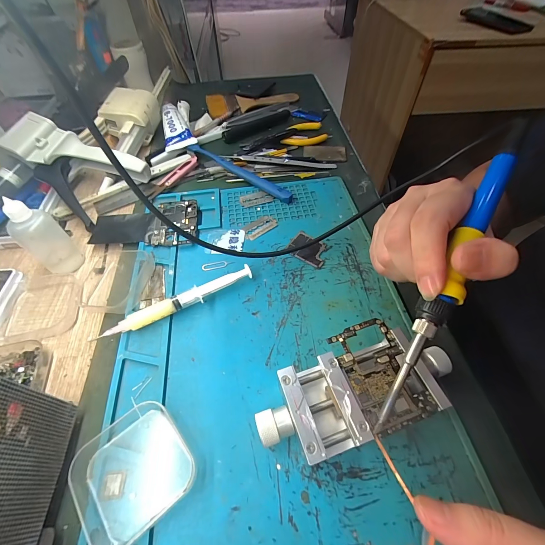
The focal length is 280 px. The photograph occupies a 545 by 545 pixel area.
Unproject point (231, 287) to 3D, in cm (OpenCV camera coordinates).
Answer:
(-3.9, 1.4, 26.3)

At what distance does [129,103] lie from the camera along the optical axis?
0.390 m

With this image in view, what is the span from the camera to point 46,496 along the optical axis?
0.165m

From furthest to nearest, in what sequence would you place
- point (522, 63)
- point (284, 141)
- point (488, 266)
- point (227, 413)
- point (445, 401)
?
1. point (522, 63)
2. point (284, 141)
3. point (227, 413)
4. point (445, 401)
5. point (488, 266)

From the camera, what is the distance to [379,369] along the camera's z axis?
0.614 ft

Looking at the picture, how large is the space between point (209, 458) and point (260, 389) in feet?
0.178

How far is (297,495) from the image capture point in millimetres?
172

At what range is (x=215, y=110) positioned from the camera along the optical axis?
0.471 metres

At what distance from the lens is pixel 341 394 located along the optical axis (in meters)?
0.178

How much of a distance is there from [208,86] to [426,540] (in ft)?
2.283

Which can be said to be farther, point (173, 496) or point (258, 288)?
point (258, 288)

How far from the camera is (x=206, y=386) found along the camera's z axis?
0.211m

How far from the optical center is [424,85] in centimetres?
67.2

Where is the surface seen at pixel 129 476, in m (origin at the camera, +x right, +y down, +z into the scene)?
(-0.091, 0.131, 0.177)

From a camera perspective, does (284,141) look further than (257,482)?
Yes

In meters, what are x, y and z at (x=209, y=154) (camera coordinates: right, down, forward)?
(-0.086, -0.161, 0.376)

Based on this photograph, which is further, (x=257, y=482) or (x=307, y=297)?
(x=307, y=297)

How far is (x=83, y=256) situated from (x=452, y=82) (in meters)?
0.885

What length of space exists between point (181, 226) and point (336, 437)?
0.249 m

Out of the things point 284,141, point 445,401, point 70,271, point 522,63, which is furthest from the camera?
point 522,63

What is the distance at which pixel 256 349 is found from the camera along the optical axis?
0.228 metres

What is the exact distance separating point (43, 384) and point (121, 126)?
0.346 metres

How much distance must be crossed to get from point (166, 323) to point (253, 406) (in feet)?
0.335
